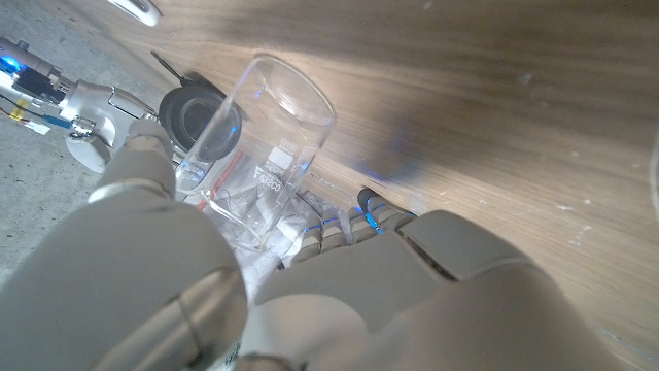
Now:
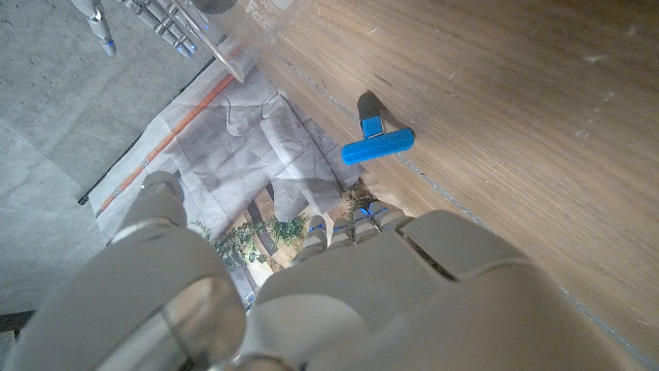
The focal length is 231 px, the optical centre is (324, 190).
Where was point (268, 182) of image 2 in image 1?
[278, 261]
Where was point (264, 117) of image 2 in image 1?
[259, 197]
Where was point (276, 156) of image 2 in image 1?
[282, 234]
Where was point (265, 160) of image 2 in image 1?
[270, 240]
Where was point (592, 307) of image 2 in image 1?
out of view
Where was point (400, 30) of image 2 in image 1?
[388, 163]
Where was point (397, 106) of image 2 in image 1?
[396, 199]
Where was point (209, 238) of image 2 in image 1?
hidden
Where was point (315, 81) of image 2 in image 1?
[310, 172]
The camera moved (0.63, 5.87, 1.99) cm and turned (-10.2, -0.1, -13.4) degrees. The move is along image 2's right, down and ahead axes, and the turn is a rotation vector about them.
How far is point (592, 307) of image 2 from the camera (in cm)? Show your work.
In image 1: out of view, so can't triangulate
Depth ≈ 21.8 cm
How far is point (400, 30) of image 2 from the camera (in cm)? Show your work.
In image 1: (388, 163)
Lens distortion: small, but non-square pixels can throw off triangulation
Depth ≈ 15.1 cm
